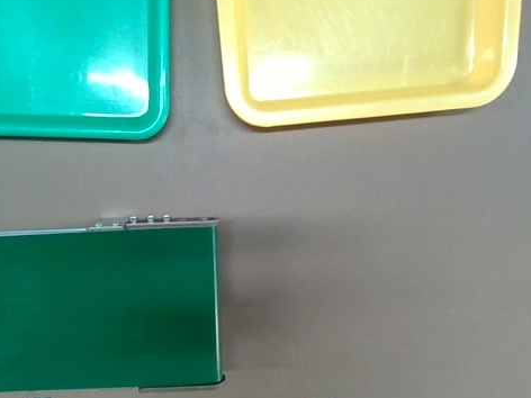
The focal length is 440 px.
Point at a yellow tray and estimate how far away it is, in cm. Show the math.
Location: (315, 51)
Opposite edges: (222, 55), (515, 55)
Size in the image = 515 - 222 = 293 px
True size ≈ 26.4 cm
Depth = focal length × true size / size in the image = 440 × 26.4 / 293 = 39.6 cm
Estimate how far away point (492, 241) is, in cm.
45.2
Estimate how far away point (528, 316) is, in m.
0.47
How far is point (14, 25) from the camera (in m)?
0.40
